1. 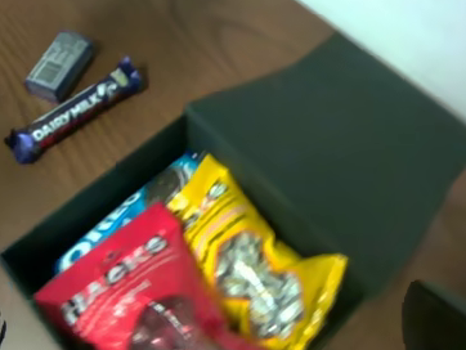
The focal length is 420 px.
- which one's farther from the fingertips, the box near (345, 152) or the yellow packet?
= box
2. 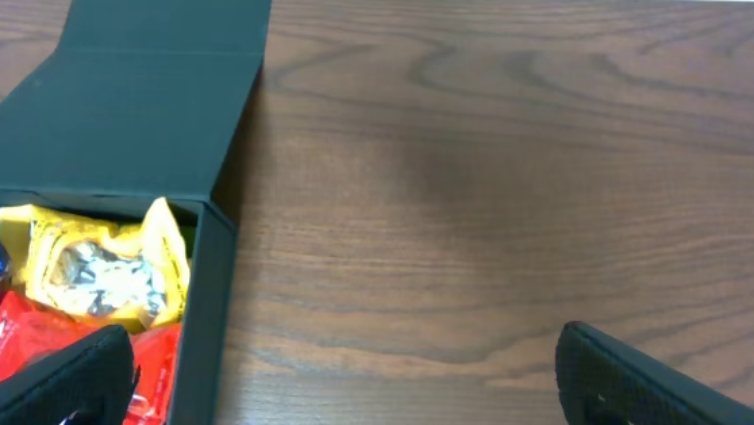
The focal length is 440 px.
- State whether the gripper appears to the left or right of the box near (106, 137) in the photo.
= right
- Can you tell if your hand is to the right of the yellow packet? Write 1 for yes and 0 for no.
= 1
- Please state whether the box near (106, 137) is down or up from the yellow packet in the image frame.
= up
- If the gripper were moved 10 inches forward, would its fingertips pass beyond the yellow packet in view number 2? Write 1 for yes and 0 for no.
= 1
